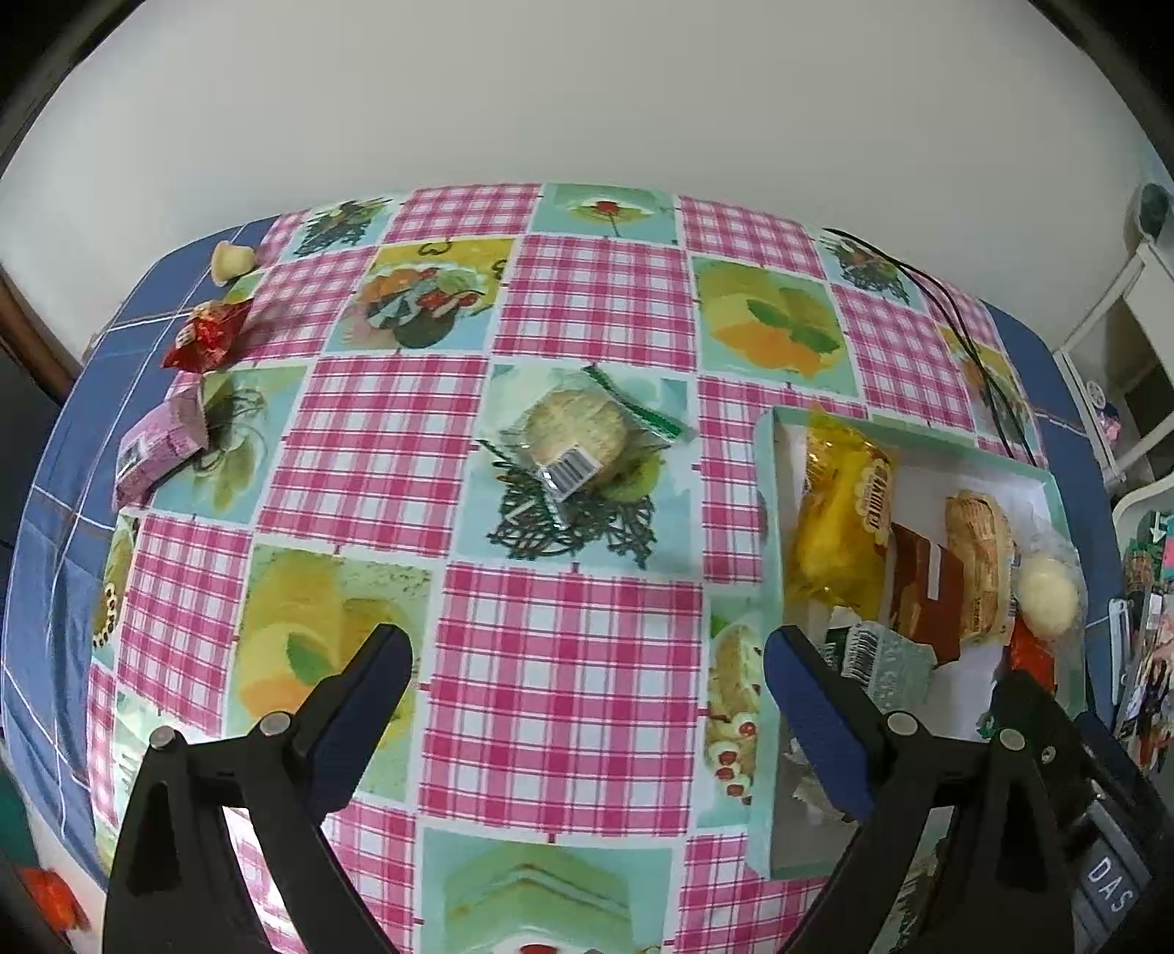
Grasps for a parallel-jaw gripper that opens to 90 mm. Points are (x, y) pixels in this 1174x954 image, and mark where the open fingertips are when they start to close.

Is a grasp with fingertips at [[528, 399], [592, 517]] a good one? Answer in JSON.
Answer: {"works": true}

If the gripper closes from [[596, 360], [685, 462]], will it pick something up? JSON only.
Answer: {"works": false, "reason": "slips"}

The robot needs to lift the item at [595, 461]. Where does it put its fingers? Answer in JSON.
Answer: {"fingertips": [[519, 486], [663, 408]]}

